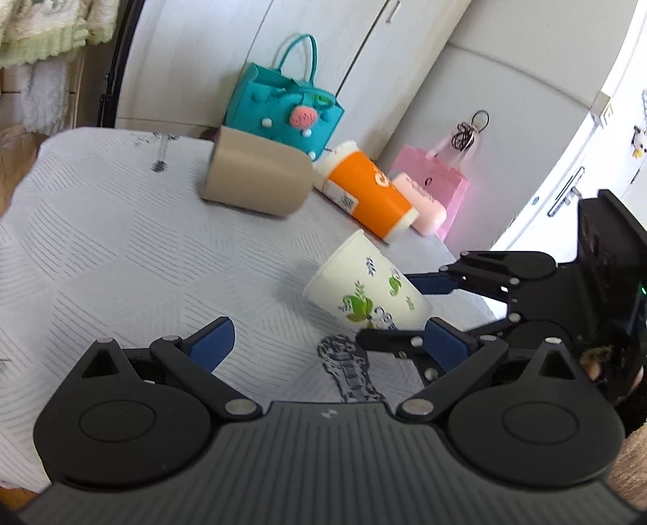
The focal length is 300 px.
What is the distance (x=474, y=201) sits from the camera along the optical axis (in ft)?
2.946

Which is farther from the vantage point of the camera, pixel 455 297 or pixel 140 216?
pixel 455 297

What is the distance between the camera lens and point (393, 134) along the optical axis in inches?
48.08

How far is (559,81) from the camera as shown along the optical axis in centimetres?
60.6

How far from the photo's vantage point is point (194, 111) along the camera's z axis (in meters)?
0.770

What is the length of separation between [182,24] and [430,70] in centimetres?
93.4

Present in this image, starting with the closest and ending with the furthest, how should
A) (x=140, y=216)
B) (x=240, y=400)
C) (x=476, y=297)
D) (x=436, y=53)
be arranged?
(x=240, y=400) → (x=140, y=216) → (x=476, y=297) → (x=436, y=53)

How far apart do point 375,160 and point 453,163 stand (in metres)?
0.438

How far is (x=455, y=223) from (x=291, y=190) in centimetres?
81.2

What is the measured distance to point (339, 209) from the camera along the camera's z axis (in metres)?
0.400

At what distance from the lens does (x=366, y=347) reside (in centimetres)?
18.5

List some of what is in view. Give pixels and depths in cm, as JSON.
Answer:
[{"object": "grey cloth", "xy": [121, 242], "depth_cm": 20.1}]

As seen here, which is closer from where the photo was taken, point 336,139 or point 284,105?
point 284,105

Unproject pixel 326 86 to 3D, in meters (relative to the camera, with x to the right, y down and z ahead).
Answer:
(-0.002, -0.554, 0.910)

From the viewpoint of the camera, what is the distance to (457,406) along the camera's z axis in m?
0.057

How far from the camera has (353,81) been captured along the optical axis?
0.935 meters

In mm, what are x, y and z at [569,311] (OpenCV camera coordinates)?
(147, 37, 136)

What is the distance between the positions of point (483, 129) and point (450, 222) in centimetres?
35.1
